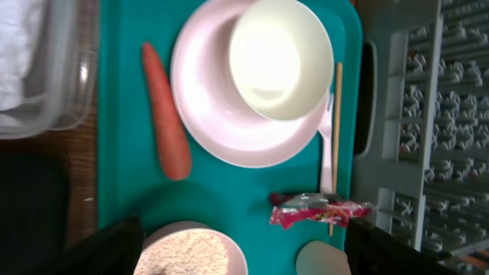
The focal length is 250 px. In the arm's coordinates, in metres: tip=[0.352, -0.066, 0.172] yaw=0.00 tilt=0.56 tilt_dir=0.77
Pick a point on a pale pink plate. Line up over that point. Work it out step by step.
Pale pink plate: at (254, 141)
Where the gripper would land: (178, 161)
Error right in the image ~ 0.087 m
Error up in the image ~ 0.014 m
Image right, in the arm's axes = (cos(yaw), sin(yaw)) = (cos(0.00), sin(0.00)) = (1.000, 0.000)
Image up, in the arm's axes = (-sin(yaw), cos(yaw)) = (0.000, 1.000)
Move = error right * image right + error up * image up = 0.087 * (1.000, 0.000) + 0.014 * (0.000, 1.000) = (0.087, 0.014) m
New position = tip + move = (0.352, -0.066) + (0.087, 0.014) = (0.439, -0.052) m
Distance to move = sqrt(0.087**2 + 0.014**2) = 0.088 m
Lined up already (within 0.02 m)? 0.088 >= 0.02, so no
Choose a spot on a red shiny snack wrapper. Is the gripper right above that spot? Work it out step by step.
Red shiny snack wrapper: at (322, 207)
Where the gripper would land: (178, 161)
Error right in the image ~ 0.151 m
Error up in the image ~ -0.057 m
Image right, in the arm's axes = (cos(yaw), sin(yaw)) = (cos(0.00), sin(0.00)) = (1.000, 0.000)
Image up, in the arm's axes = (-sin(yaw), cos(yaw)) = (0.000, 1.000)
Move = error right * image right + error up * image up = 0.151 * (1.000, 0.000) + (-0.057) * (0.000, 1.000) = (0.151, -0.057) m
New position = tip + move = (0.352, -0.066) + (0.151, -0.057) = (0.503, -0.123) m
Distance to move = sqrt(0.151**2 + (-0.057)**2) = 0.161 m
Lined up (within 0.02 m)? 0.161 >= 0.02, so no
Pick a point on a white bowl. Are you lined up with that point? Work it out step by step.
White bowl: at (280, 49)
Where the gripper would land: (178, 161)
Error right in the image ~ 0.119 m
Error up in the image ~ 0.120 m
Image right, in the arm's axes = (cos(yaw), sin(yaw)) = (cos(0.00), sin(0.00)) = (1.000, 0.000)
Image up, in the arm's axes = (-sin(yaw), cos(yaw)) = (0.000, 1.000)
Move = error right * image right + error up * image up = 0.119 * (1.000, 0.000) + 0.120 * (0.000, 1.000) = (0.119, 0.120) m
New position = tip + move = (0.352, -0.066) + (0.119, 0.120) = (0.471, 0.054) m
Distance to move = sqrt(0.119**2 + 0.120**2) = 0.169 m
Lined up (within 0.02 m)? 0.169 >= 0.02, so no
